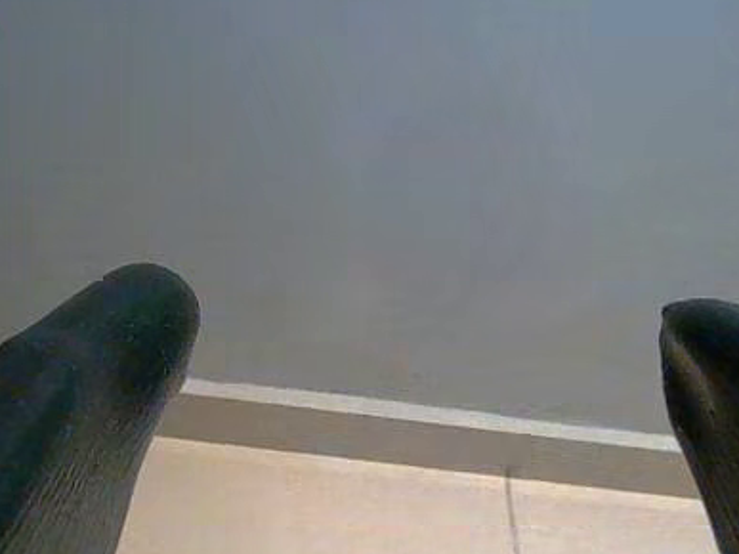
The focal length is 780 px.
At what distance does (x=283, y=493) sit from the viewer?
2.822 feet

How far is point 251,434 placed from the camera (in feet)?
2.858

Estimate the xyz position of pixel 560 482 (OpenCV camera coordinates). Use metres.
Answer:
(0.231, 0.250, 0.933)

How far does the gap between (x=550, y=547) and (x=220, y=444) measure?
0.392 m

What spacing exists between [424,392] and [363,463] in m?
0.126

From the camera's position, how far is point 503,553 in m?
0.863

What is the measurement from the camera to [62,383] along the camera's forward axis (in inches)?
2.73

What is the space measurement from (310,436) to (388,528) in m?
0.133

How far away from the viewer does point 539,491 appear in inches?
36.06

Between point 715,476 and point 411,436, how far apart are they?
2.628ft

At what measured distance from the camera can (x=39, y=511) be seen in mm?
62

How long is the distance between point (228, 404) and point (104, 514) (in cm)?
77.6

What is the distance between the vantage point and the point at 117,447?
7.9 centimetres

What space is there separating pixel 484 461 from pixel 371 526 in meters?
0.155

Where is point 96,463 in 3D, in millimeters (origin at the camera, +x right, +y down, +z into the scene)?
(-26, 18, 73)

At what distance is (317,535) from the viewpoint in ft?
2.747

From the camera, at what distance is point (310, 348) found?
0.795m

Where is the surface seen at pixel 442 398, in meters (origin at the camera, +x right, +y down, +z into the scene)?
(0.081, 0.137, 0.859)
